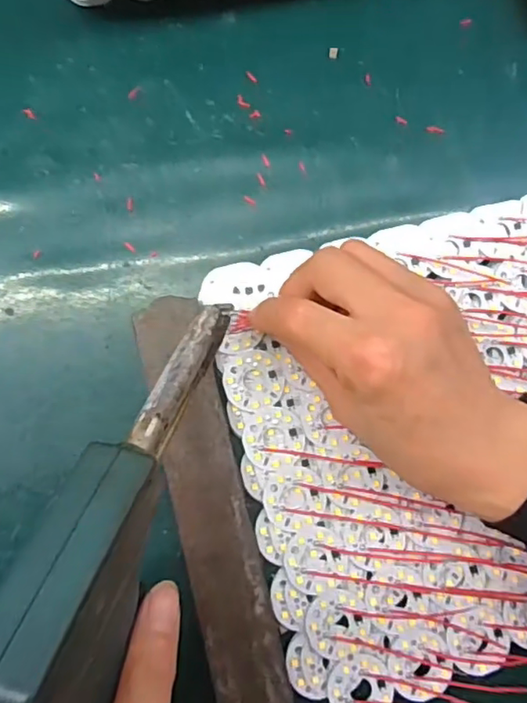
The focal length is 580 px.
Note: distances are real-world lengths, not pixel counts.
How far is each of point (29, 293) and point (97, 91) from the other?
120 mm

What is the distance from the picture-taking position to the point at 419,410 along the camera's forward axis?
23.3 centimetres

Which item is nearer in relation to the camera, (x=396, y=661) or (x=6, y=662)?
(x=6, y=662)

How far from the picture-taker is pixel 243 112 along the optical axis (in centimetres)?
32.5

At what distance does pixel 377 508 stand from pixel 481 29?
11.16 inches

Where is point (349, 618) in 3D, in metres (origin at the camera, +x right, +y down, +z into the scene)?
(0.043, 0.128, 0.298)

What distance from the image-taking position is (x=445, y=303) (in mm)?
246

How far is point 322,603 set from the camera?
298 mm

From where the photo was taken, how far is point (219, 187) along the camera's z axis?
1.056ft

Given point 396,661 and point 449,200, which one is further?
point 449,200

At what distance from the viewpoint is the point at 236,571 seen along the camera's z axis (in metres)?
0.292

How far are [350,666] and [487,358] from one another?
0.166m

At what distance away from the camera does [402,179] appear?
327 millimetres

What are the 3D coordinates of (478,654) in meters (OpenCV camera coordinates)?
(0.105, 0.146, 0.297)

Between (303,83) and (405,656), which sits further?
(303,83)

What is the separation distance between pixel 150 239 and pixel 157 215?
0.55 inches

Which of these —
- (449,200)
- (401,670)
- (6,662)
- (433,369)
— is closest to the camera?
(6,662)

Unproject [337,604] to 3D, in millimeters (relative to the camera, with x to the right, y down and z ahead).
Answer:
(37, 122, 298)

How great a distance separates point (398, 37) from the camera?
0.327m

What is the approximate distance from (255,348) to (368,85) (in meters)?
0.169

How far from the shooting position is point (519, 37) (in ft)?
1.083

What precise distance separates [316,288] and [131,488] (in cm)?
11.6

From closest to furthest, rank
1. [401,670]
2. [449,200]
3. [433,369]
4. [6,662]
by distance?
[6,662] → [433,369] → [401,670] → [449,200]
